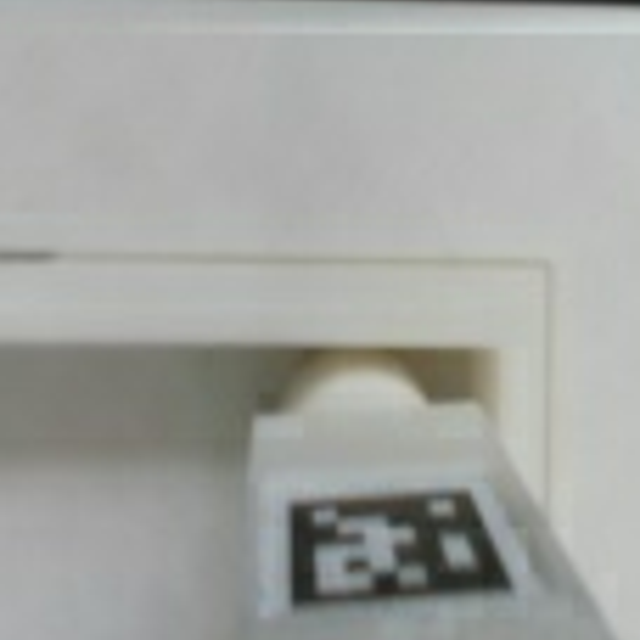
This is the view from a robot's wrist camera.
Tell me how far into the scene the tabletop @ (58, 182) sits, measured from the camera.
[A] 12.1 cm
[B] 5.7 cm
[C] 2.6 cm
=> [A]
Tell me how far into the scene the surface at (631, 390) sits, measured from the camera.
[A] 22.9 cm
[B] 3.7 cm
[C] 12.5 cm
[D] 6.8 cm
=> [C]
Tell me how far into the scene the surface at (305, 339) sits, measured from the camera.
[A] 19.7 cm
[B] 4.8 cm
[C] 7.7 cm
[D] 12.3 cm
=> [D]
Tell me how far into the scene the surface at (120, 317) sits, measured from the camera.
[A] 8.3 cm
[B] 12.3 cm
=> [B]
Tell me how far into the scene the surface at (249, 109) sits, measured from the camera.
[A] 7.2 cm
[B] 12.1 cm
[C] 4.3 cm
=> [B]
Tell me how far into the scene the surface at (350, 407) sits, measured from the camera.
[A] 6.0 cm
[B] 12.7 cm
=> [B]
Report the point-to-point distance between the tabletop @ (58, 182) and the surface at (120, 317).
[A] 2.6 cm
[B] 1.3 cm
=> [B]
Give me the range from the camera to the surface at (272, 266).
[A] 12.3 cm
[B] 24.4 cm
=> [A]
